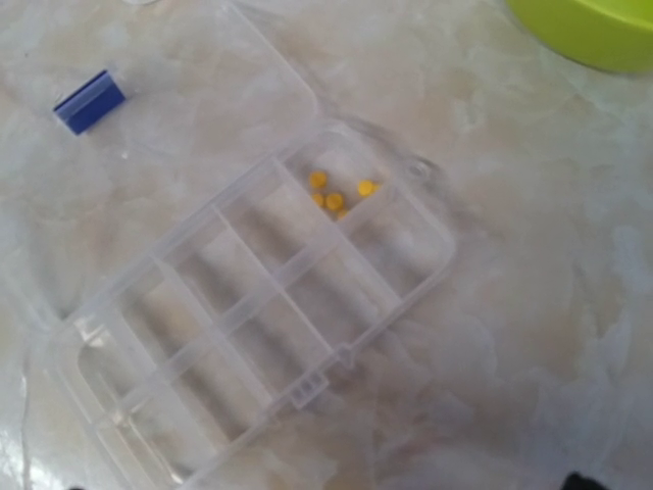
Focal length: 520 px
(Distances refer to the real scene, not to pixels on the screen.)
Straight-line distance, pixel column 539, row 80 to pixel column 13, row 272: 218 mm.
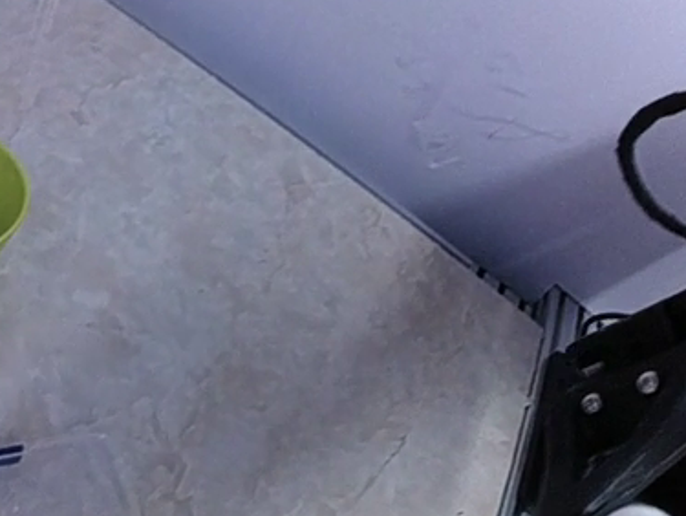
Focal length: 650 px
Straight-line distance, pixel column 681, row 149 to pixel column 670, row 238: 104 mm.
